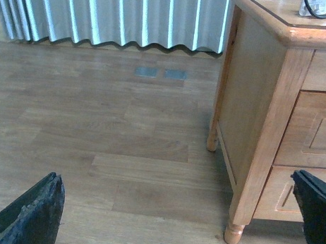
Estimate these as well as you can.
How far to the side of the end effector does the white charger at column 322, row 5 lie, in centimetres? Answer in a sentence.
The horizontal offset in the image from the tool tip to the white charger at column 322, row 5 is 24.5 cm right.
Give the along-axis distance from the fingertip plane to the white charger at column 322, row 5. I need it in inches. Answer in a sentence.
The remaining forward travel before the fingers are even with the white charger at column 322, row 5 is 14.2 in.
